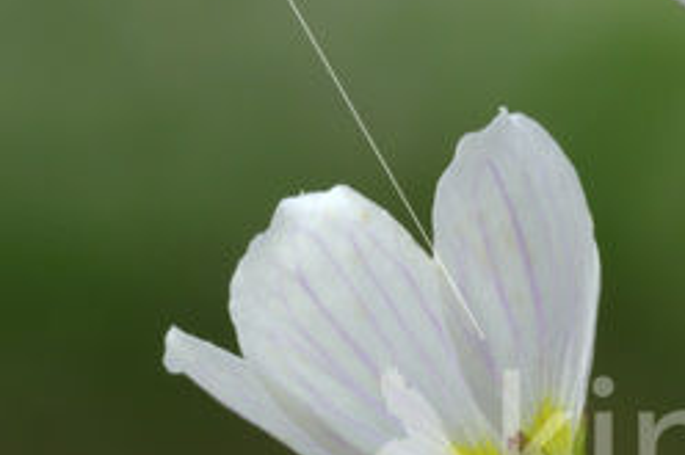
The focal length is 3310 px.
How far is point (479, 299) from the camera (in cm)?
12.1
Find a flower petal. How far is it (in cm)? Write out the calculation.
Position in the image: (520, 266)
Edges: (501, 114), (537, 409)
Span in the image = √((537 - 501)² + (409 - 114)²) = 297 px
Actual span ≈ 1.1 cm
Distance from the camera = focal length · actual span / span in the image = 3310 · 1.1 / 297 = 12.3 cm
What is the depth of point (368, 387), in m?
0.120
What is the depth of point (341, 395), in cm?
11.9
